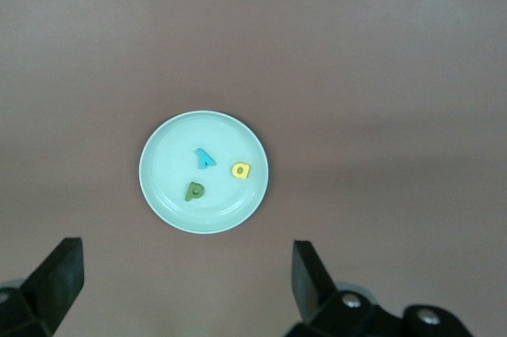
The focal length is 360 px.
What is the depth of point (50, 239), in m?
0.602
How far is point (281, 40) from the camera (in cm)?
53.0
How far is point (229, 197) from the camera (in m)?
0.574
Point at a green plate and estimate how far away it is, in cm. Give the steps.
Location: (203, 172)
Endpoints: (139, 172), (268, 172)
Apparent span = 268 − 139 = 129 px
Physical span ≈ 19.8 cm
Depth = focal length × physical span ÷ apparent span = 360 × 19.8 ÷ 129 = 55.3 cm
